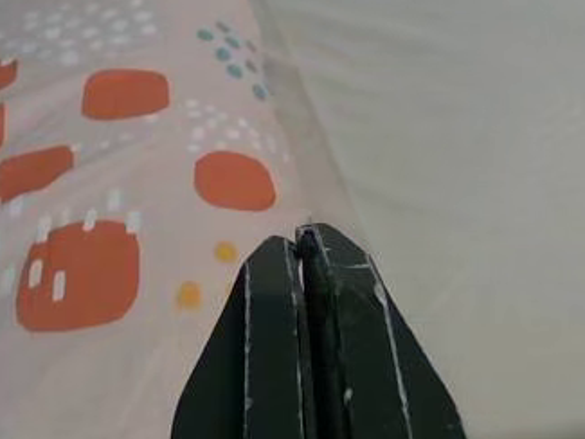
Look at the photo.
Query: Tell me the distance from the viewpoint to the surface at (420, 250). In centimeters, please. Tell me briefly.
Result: The range from the camera to the surface at (420, 250) is 51.4 centimeters.
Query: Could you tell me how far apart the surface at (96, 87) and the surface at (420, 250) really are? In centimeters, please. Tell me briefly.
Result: The surface at (420, 250) lies at a distance from the surface at (96, 87) of about 24.8 centimeters.
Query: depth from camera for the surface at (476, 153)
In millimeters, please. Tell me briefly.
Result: The surface at (476, 153) has a depth from the camera of 566 millimeters.
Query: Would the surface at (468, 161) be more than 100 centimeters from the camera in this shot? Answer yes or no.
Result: no
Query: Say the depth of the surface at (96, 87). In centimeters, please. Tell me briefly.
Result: The distance from the camera to the surface at (96, 87) is 49.6 centimeters.
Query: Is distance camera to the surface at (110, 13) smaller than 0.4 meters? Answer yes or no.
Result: no
